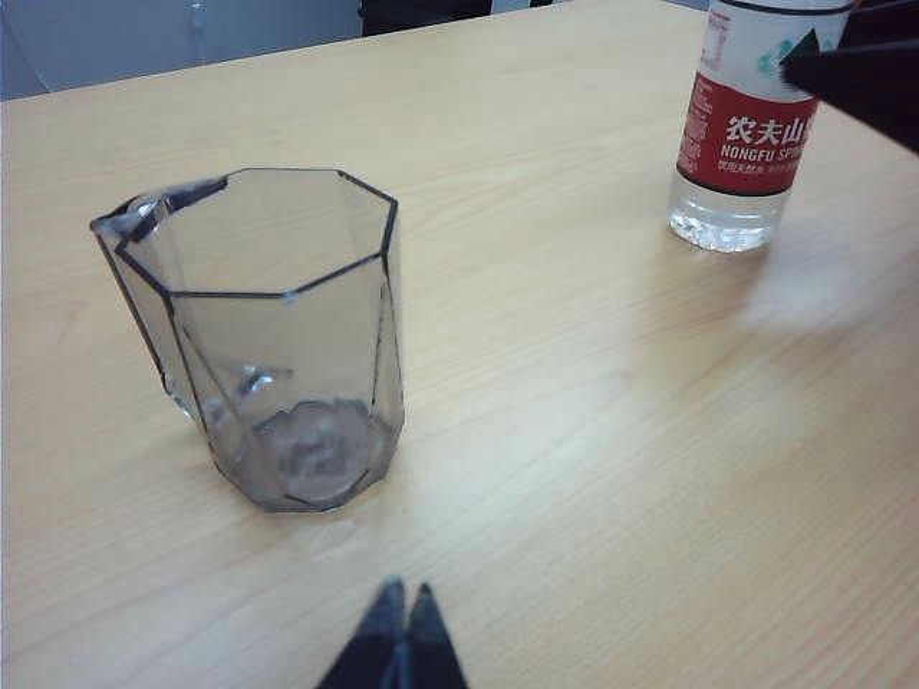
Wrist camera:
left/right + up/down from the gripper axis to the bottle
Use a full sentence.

Lining up the fingers on the bottle means moving them 14.6 cm right and 1.8 cm up.

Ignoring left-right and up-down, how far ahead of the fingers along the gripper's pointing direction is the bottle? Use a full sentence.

The forward offset of the bottle from the gripper's fingertips along the approach axis is 28.1 cm.

